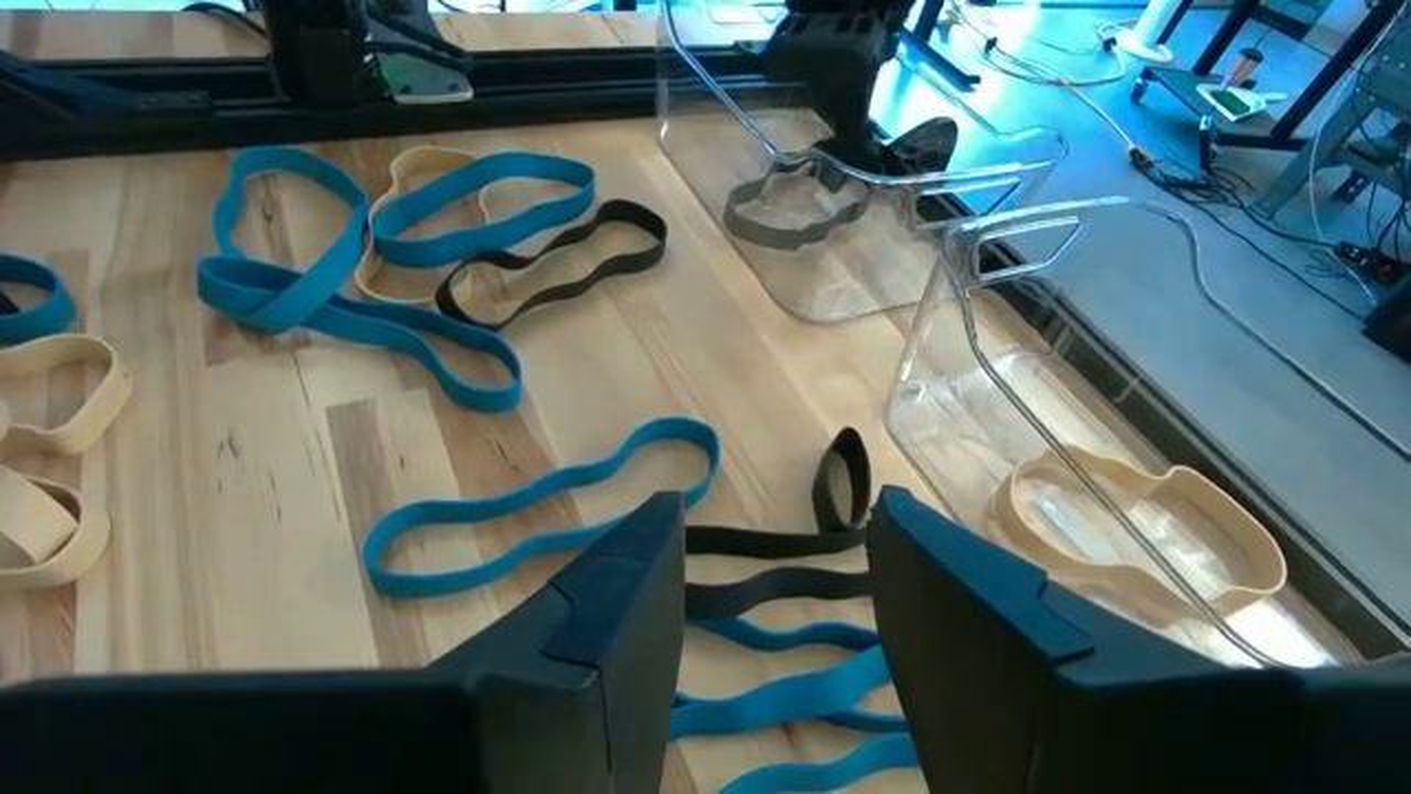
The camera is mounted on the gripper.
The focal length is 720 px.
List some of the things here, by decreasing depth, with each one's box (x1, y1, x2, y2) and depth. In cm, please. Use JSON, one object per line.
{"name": "clear plastic bin", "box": [657, 0, 1067, 322], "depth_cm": 48.3}
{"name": "black rubber band", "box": [721, 159, 871, 251], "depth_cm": 45.3}
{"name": "black rubber band", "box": [434, 198, 668, 331], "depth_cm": 44.5}
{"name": "beige rubber band", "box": [355, 146, 476, 307], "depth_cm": 44.2}
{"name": "clear plastic bin", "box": [886, 198, 1380, 666], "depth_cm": 42.7}
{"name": "beige rubber band", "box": [990, 446, 1288, 626], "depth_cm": 33.0}
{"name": "blue rubber band", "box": [196, 148, 523, 412], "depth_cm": 32.9}
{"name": "black rubber band", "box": [686, 428, 871, 620], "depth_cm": 31.3}
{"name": "blue rubber band", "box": [0, 254, 77, 346], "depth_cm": 31.1}
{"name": "beige rubber band", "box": [0, 333, 132, 457], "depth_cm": 28.4}
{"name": "blue rubber band", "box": [677, 618, 906, 732], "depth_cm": 28.0}
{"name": "blue rubber band", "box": [670, 646, 891, 739], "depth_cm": 26.2}
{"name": "beige rubber band", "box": [0, 465, 110, 593], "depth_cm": 24.2}

